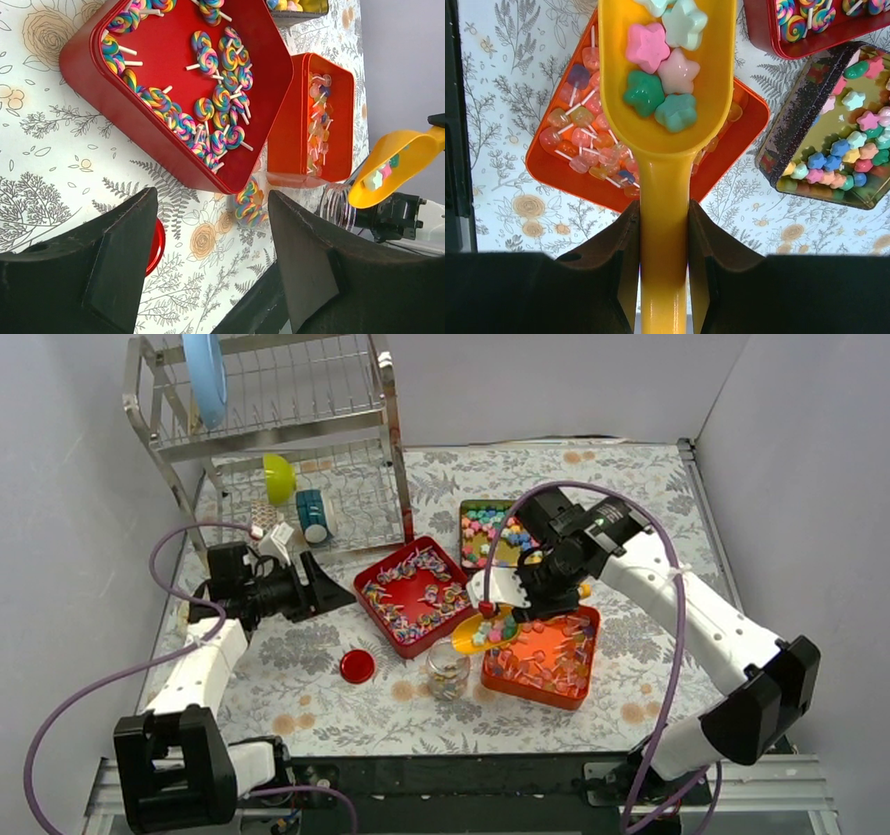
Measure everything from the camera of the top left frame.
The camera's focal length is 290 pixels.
(1) How much approach distance remains between the fingertips and the red square metal tray @ x=121, y=104?
Solution: 7.9 centimeters
(2) In this picture, the red square metal tray @ x=121, y=104 is left of the gripper or right?
Solution: Left
